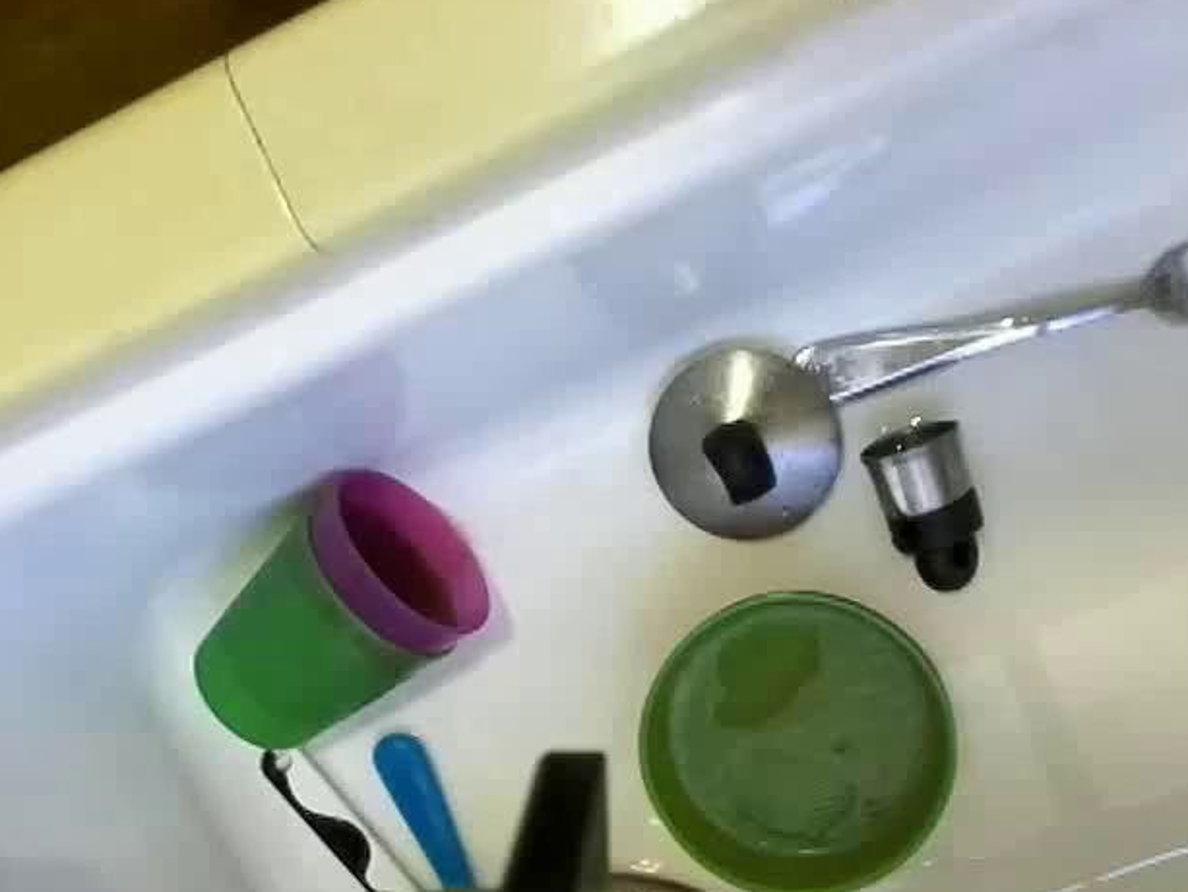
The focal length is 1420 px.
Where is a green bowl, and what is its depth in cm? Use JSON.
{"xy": [799, 743], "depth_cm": 55.5}
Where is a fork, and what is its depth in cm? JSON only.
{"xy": [1113, 305], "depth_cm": 52.5}
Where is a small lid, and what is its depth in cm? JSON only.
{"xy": [745, 445], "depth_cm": 54.0}
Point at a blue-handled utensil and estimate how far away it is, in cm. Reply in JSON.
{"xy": [421, 807], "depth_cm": 60.3}
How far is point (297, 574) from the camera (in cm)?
52.2
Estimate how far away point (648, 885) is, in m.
0.594
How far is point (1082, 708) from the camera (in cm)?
56.7
